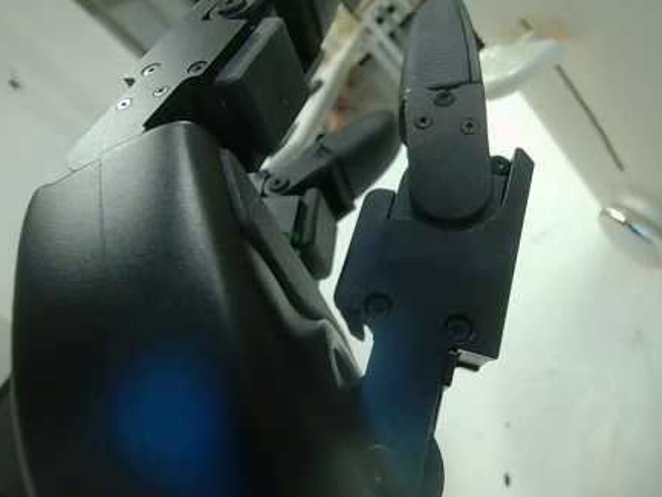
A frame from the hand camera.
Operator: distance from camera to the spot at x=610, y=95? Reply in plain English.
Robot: The image puts the spot at x=610, y=95 at a depth of 10.0 cm.
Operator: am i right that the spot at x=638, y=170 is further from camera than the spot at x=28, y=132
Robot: No
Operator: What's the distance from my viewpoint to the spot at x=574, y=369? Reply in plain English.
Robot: Along the camera's viewing axis, the spot at x=574, y=369 is 15.2 cm out.
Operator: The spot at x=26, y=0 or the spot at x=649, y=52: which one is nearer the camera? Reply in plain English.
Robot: Between the spot at x=26, y=0 and the spot at x=649, y=52, the one that comes first in depth is the spot at x=649, y=52.
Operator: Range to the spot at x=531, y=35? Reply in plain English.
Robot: Measured from the camera, the spot at x=531, y=35 is 10.6 cm away.
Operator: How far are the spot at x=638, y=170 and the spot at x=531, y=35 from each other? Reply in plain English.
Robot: The spot at x=531, y=35 lies at a distance from the spot at x=638, y=170 of about 4.5 cm.
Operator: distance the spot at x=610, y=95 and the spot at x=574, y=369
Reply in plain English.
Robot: Between the spot at x=610, y=95 and the spot at x=574, y=369, the distance is 9.5 cm.
